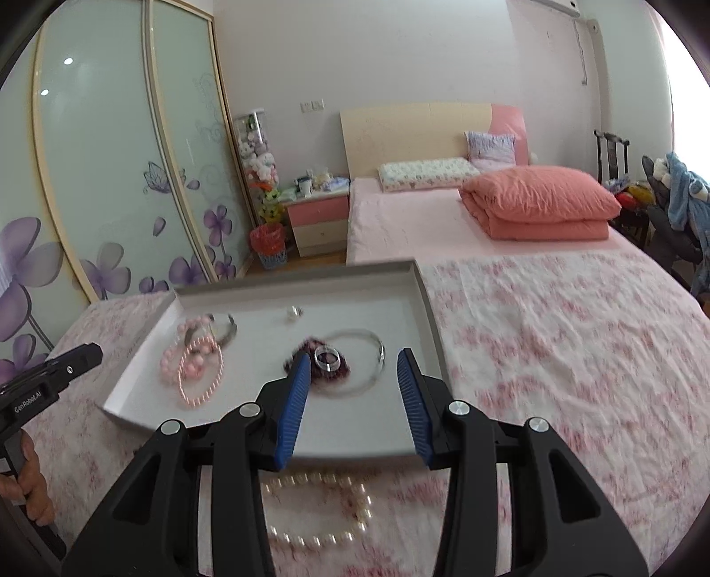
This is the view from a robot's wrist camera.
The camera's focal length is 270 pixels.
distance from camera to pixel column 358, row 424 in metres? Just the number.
0.18
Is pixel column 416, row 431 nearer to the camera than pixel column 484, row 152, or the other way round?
pixel column 416, row 431
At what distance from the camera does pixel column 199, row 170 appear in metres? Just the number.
1.45
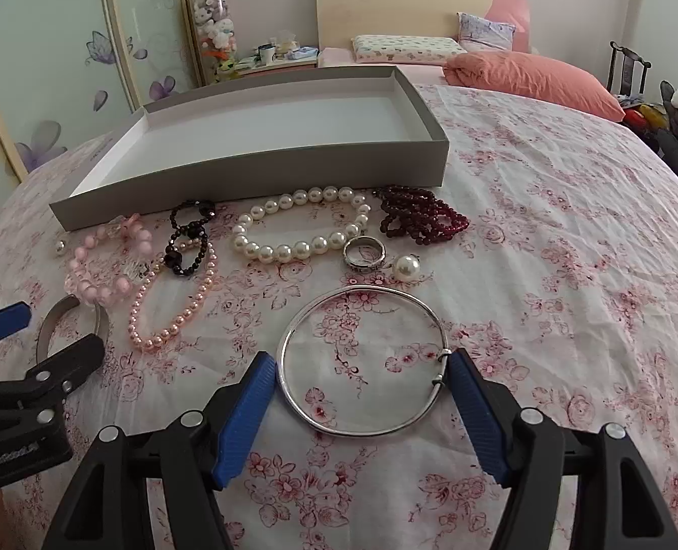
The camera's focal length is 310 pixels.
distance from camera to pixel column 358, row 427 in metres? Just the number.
0.11
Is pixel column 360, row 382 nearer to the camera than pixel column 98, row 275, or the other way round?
pixel column 360, row 382
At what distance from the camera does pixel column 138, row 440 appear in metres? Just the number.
0.07
